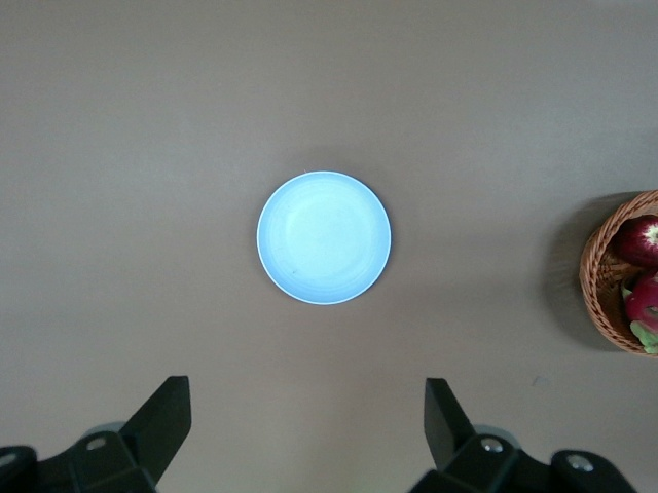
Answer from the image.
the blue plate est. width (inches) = 7.9
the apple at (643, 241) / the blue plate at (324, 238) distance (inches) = 17.1
